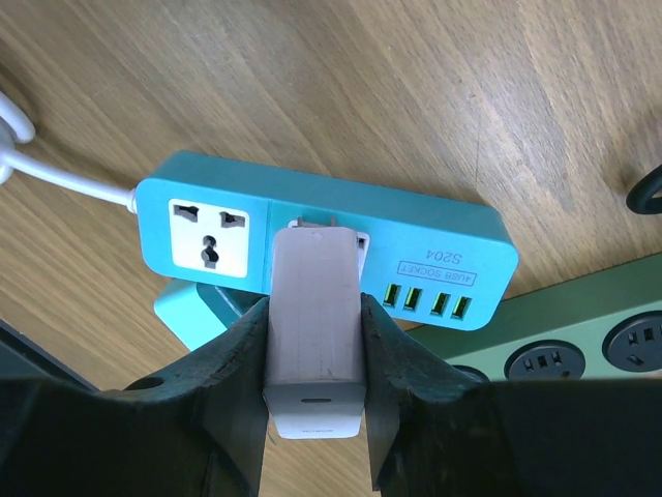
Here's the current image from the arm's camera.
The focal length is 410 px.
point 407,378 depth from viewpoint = 0.077 metres
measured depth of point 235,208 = 0.163 metres
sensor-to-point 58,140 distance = 0.187 metres
